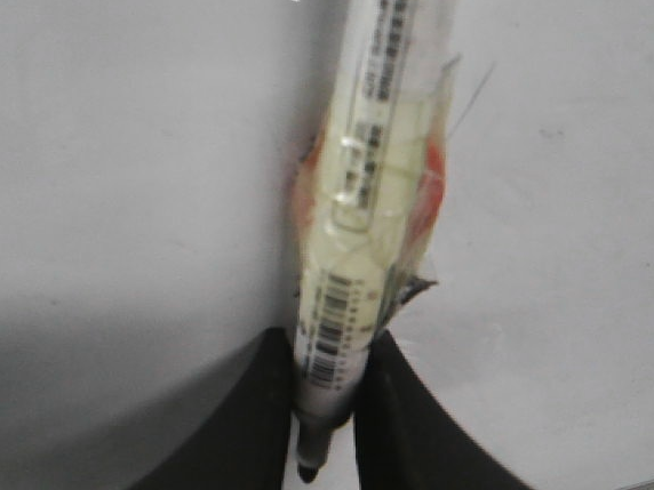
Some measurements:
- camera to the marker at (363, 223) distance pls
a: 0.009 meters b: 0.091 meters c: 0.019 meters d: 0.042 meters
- b: 0.091 meters
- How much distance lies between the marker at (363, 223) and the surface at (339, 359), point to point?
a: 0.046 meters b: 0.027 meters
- b: 0.027 meters
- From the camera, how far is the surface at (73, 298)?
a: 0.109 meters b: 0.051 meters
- a: 0.109 meters
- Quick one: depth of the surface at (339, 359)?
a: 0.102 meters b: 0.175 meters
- a: 0.102 meters
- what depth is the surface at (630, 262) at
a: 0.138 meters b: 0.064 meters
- a: 0.138 meters
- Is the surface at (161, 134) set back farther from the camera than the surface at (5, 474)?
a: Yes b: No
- b: No
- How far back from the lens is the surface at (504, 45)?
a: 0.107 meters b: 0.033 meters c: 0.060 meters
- a: 0.107 meters
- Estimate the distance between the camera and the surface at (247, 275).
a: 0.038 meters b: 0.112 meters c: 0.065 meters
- b: 0.112 meters
